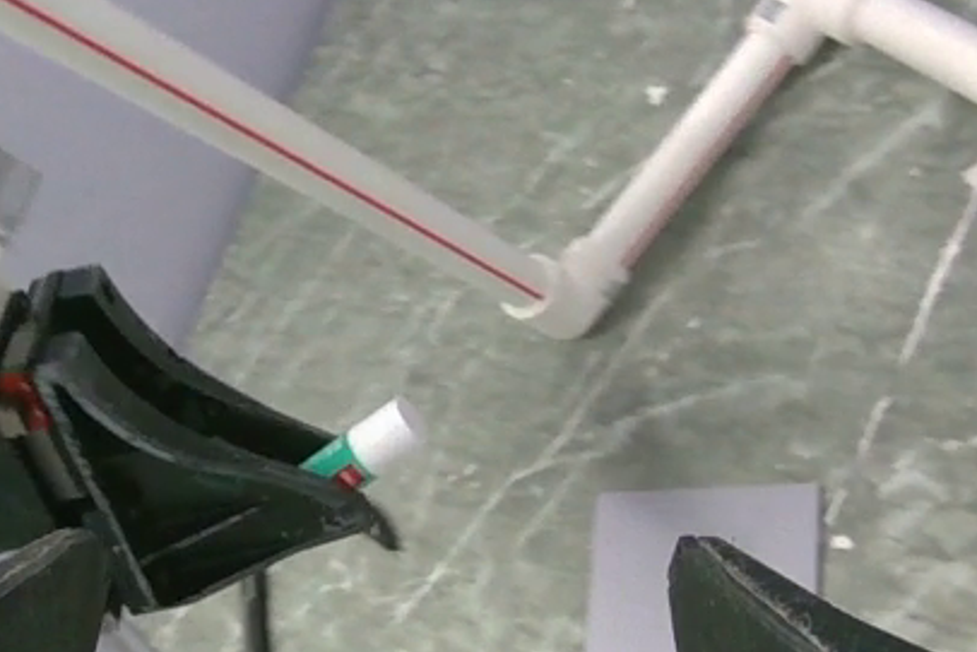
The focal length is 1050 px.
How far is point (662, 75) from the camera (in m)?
0.55
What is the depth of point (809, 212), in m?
0.47
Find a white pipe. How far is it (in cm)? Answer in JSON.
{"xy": [208, 104], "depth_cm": 35.4}
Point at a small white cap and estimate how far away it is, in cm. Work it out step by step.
Position in the image: (383, 436)
Opposite edges: (355, 458), (418, 414)
Size in the image = √((418 - 355)² + (458 - 414)²) = 77 px
Actual size ≈ 2.7 cm
Depth = focal length × actual size / size in the image = 1050 × 2.7 / 77 = 36.8 cm
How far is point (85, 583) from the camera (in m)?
0.14
